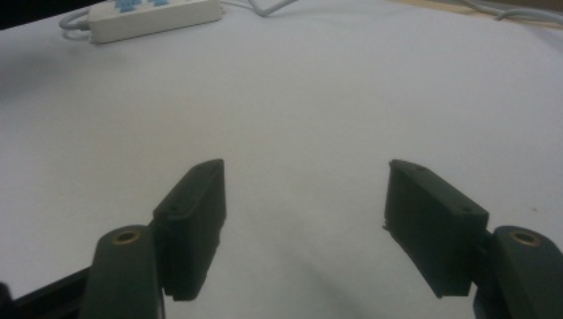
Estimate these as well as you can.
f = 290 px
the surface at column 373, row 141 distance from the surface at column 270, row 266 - 12.2 centimeters
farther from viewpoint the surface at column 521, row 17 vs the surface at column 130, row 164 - The surface at column 521, row 17
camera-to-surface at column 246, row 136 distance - 23.1 centimeters
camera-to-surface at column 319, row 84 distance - 27.7 centimeters
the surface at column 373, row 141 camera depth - 21.9 centimeters
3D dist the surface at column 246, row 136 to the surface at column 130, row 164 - 9.0 centimeters
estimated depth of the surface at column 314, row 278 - 15.0 centimeters
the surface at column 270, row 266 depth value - 15.6 centimeters
